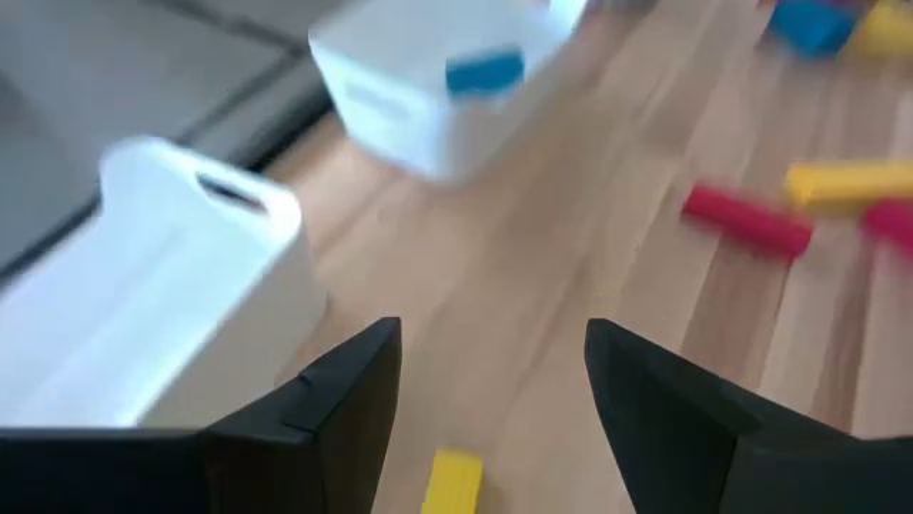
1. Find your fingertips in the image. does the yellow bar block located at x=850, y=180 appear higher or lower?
In the image, the yellow bar block located at x=850, y=180 appears higher than the fingertips.
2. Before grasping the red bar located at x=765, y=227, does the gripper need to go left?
no
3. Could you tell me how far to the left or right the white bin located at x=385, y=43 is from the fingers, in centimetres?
Looks like 7.2 cm to the left.
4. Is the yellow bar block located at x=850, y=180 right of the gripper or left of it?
The yellow bar block located at x=850, y=180? right.
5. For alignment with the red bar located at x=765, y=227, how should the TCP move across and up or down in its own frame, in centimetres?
The gripper should go 18.5 cm to the right and 2.5 cm down.
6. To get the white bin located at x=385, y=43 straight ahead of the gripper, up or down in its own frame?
The gripper should go up.
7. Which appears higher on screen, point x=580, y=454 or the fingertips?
The fingertips are higher in the image.
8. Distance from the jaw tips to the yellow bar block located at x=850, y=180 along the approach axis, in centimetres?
Approx. 21.1 cm.
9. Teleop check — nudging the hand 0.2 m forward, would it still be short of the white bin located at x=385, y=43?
yes
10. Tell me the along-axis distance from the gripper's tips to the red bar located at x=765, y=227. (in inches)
Roughly 7.4 in ahead of the tips.
